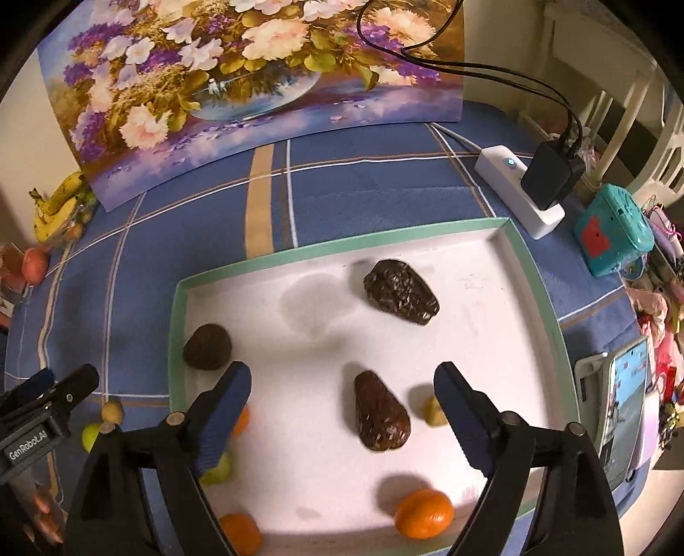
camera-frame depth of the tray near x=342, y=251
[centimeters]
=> 19.7 cm.
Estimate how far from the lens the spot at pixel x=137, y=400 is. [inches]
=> 6.7 in.
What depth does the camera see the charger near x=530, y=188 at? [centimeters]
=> 20.1 cm.
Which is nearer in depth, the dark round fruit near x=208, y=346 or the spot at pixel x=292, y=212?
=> The dark round fruit near x=208, y=346.
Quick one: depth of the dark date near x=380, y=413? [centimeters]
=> 13.5 cm.
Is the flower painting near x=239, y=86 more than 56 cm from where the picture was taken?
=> No.
